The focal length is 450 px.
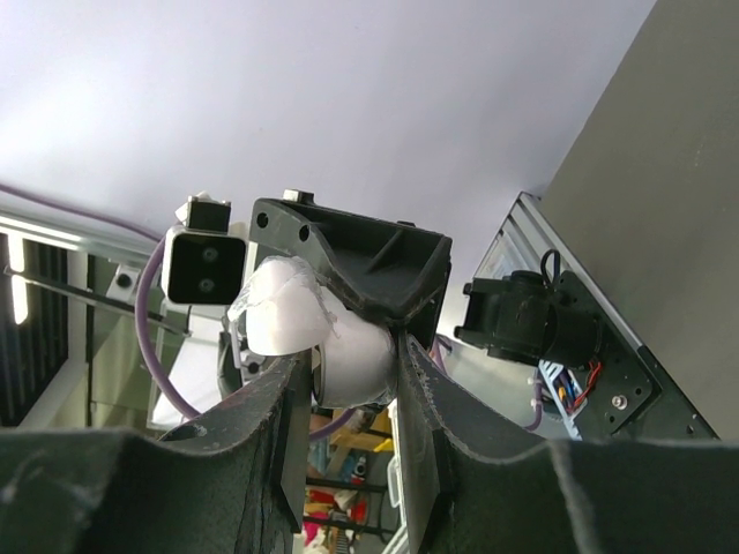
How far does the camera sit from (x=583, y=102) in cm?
64.0

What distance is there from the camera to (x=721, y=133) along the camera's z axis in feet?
1.327

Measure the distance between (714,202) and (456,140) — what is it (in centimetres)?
35.4

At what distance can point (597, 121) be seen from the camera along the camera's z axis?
584mm

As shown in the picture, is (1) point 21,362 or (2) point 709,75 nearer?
(2) point 709,75

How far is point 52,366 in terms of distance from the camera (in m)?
3.937

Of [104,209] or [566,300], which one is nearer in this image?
[566,300]

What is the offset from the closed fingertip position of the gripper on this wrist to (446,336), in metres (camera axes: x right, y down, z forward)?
(0.147, 0.084, 0.697)

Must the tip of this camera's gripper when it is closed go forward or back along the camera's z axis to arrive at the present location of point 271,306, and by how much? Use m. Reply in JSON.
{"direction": "back", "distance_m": 0.021}

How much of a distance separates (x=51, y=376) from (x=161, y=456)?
4.887m

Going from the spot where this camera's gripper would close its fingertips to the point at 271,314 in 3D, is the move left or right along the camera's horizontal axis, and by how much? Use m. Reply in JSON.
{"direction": "left", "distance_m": 0.024}

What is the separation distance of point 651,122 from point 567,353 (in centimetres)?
27.0

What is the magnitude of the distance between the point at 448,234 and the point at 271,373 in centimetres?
68.4

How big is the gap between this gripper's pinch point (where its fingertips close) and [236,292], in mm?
138

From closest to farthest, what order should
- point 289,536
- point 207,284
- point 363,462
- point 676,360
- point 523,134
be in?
point 289,536
point 207,284
point 676,360
point 523,134
point 363,462

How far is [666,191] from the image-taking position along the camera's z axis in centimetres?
44.8

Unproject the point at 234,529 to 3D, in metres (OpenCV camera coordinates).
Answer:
(-0.017, 0.031, 0.056)

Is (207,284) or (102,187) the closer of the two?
(207,284)

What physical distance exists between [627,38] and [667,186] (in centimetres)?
27.2

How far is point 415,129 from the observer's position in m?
0.657

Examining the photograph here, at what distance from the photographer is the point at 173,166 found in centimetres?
67.2

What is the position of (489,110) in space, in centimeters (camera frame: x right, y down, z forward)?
(17.1, -24.4, 64.5)

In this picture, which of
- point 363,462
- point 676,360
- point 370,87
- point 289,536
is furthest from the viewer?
point 363,462

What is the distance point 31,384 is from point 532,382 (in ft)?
14.636

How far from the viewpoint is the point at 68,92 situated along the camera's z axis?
0.605m

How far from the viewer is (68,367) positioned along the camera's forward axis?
400.2cm

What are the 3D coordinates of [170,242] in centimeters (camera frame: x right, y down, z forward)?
(-10.7, -2.0, 24.2)
